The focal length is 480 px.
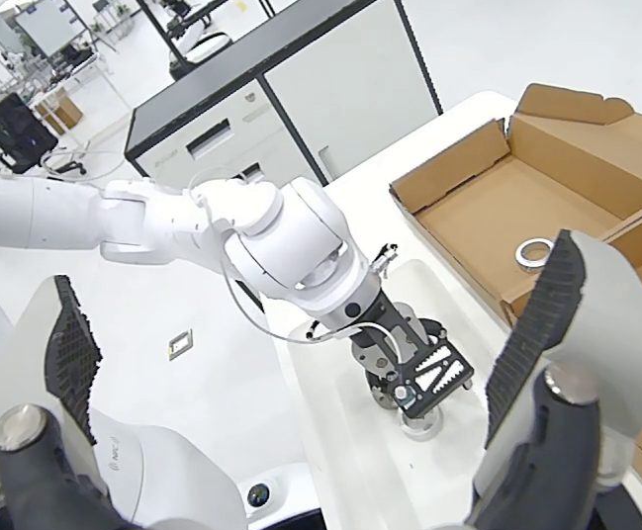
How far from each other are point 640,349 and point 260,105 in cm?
110.3

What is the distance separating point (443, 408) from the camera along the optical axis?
54.3 cm

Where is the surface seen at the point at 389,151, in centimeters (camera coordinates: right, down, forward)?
(13.1, -23.3, 97.3)

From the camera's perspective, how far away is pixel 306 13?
114.5 cm

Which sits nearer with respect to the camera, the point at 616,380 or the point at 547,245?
the point at 616,380

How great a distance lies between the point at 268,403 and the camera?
1.621m

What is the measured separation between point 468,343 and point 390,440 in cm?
14.9

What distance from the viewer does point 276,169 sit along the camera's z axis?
1212mm

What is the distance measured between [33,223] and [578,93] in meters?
0.833

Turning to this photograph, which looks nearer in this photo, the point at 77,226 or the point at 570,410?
the point at 570,410

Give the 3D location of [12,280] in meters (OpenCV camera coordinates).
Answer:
(-2.303, 0.114, 3.500)

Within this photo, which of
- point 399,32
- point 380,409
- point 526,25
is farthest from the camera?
point 526,25

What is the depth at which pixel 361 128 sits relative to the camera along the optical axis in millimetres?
1211

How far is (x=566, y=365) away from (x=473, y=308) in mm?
554

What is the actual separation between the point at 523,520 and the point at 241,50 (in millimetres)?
1295

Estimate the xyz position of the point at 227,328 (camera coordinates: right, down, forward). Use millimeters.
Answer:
(-414, 268, 2021)

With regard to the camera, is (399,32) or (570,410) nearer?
(570,410)

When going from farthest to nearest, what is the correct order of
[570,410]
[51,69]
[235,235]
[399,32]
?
[51,69], [399,32], [235,235], [570,410]

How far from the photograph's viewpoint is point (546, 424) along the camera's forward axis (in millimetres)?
73

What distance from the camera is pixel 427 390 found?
39.5 cm

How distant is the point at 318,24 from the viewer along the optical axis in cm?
103.3

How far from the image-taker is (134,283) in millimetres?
2739

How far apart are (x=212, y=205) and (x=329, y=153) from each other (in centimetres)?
81.1
